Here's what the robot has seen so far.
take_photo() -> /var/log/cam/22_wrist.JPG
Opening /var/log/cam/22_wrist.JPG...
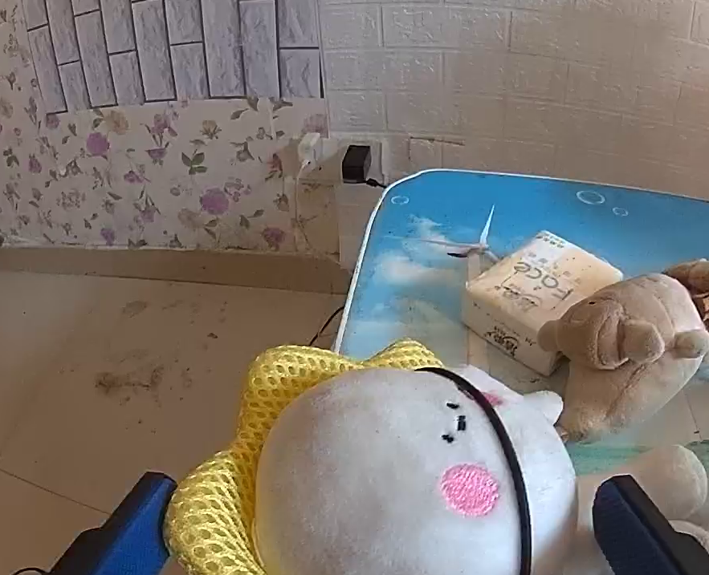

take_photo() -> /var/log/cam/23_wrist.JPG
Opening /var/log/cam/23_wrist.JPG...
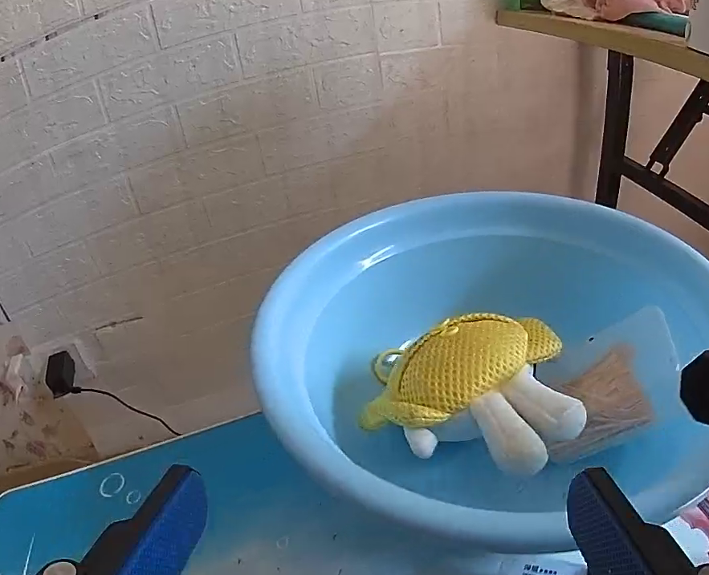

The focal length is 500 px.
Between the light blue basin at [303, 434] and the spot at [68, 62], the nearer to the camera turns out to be the light blue basin at [303, 434].
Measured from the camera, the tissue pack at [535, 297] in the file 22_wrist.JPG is 19cm away.
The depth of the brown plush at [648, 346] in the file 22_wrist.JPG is 14cm.
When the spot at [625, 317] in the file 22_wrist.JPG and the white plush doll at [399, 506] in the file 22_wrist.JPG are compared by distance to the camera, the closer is the white plush doll at [399, 506] in the file 22_wrist.JPG.
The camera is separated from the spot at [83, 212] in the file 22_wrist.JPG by 109cm.
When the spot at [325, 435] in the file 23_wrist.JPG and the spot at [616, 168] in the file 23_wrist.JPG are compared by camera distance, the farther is the spot at [616, 168] in the file 23_wrist.JPG.
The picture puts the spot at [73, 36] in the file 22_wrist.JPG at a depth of 78cm.
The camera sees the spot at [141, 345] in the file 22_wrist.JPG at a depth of 100cm.
